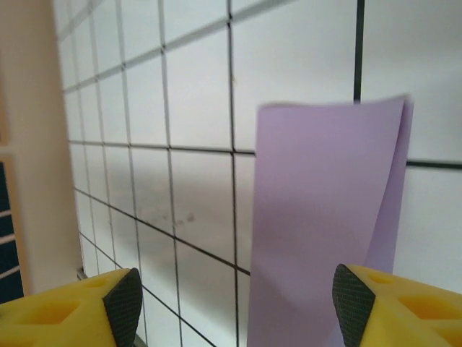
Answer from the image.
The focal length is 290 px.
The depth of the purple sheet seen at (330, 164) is 0.17 meters.
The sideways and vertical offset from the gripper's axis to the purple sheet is 0.06 meters right and 0.00 meters up.
